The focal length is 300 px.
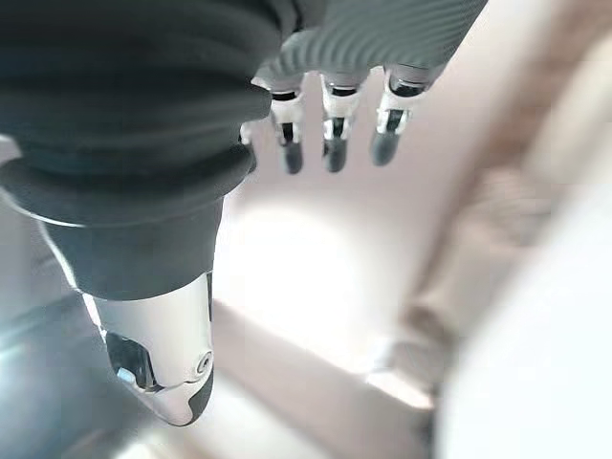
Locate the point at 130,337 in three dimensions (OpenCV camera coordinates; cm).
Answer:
(-4.8, 2.8, 9.0)

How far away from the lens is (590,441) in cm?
52.9

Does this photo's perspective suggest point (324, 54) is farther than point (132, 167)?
Yes

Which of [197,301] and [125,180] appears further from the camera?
[197,301]

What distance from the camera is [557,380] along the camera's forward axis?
2.249ft

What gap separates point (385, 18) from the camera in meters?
0.073

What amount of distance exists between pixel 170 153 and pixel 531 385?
1004 millimetres

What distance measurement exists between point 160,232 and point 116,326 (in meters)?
0.037

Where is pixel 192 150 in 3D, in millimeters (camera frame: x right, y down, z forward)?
(-18, -17, 56)

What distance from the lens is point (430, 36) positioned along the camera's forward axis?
3.18 inches

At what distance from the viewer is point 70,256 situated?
0.072 metres

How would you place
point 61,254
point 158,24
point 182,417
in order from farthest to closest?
point 182,417 → point 61,254 → point 158,24

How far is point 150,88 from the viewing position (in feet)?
0.148

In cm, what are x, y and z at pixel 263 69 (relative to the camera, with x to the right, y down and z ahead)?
(-0.8, -5.1, 8.7)

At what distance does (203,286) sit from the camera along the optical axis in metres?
0.087

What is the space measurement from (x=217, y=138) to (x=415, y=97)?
110 millimetres

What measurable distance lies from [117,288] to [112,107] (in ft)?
0.158

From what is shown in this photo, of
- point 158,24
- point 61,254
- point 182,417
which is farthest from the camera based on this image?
point 182,417

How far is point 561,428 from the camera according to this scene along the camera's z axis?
607mm

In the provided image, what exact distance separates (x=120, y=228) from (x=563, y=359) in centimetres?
95.2

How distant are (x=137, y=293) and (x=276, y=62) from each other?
0.073m

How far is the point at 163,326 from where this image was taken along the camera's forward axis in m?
0.089
